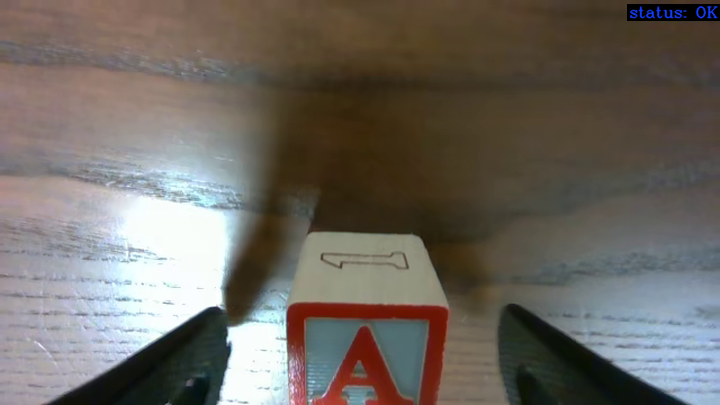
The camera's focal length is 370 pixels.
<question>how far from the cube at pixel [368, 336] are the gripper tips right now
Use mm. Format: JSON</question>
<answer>{"result_mm": 31}</answer>
